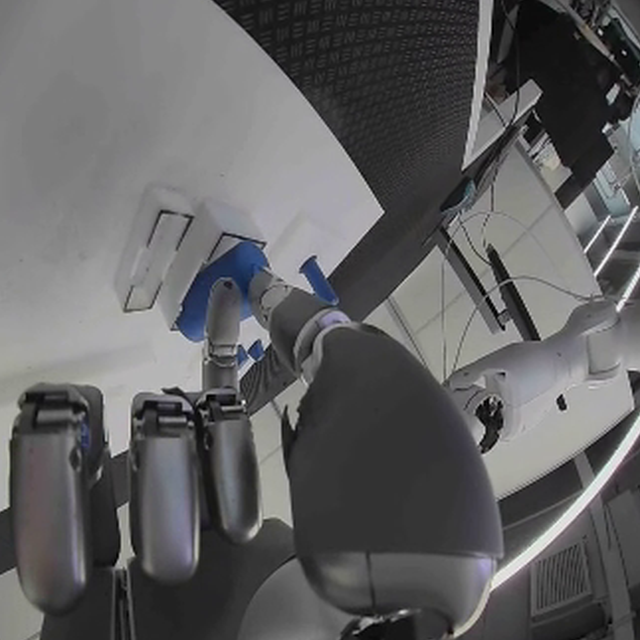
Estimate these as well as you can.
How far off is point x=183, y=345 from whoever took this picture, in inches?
8.3 in

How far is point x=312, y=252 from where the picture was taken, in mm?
258 mm

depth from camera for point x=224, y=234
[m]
0.125 m

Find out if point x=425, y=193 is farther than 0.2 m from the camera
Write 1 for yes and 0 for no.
1

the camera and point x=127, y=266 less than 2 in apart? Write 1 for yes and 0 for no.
0

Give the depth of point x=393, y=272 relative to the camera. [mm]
823 mm

